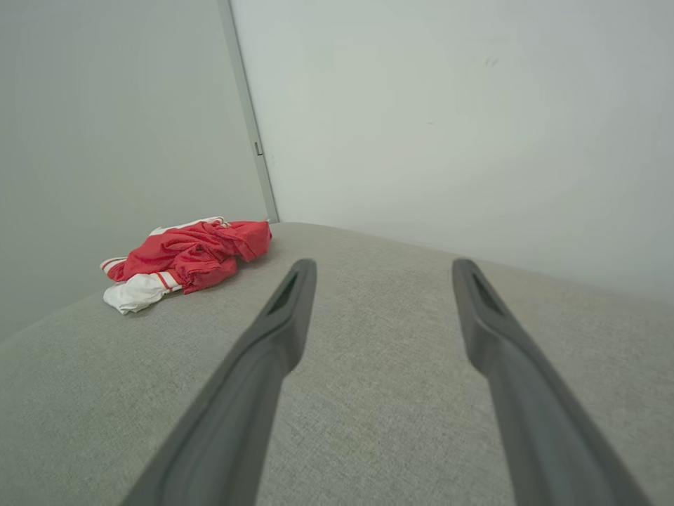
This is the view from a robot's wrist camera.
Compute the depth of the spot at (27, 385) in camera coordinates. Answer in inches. 14.1 in
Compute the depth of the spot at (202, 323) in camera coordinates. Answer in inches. 15.2 in
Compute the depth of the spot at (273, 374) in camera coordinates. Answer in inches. 3.1 in
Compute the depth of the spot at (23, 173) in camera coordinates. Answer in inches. 26.7 in
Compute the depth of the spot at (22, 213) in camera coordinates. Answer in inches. 27.1 in
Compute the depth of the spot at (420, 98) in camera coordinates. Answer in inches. 23.8 in
